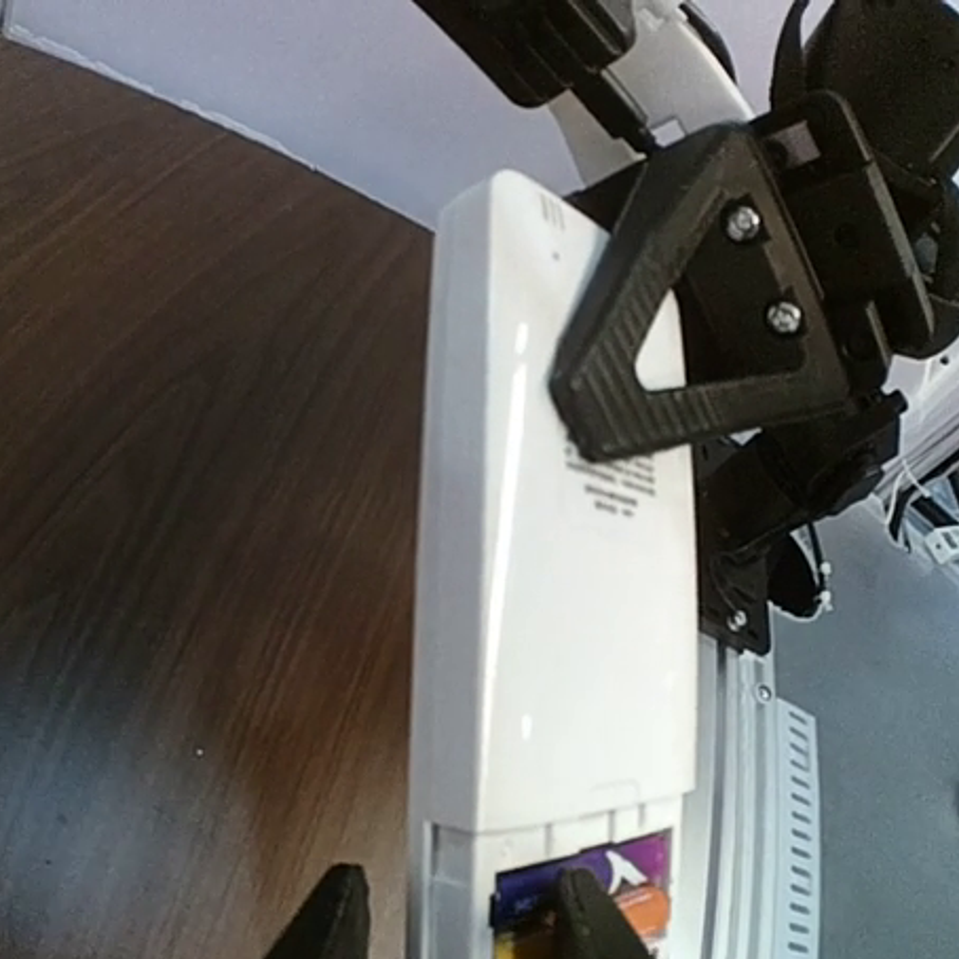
Straight-line range from the fingertips to the purple battery @ column 630, row 865: 0.029 meters.
